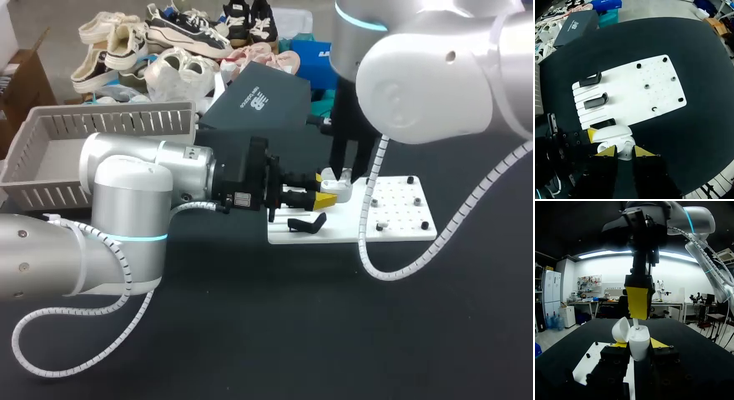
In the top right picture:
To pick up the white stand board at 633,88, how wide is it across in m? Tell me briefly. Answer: I'd say 0.159 meters.
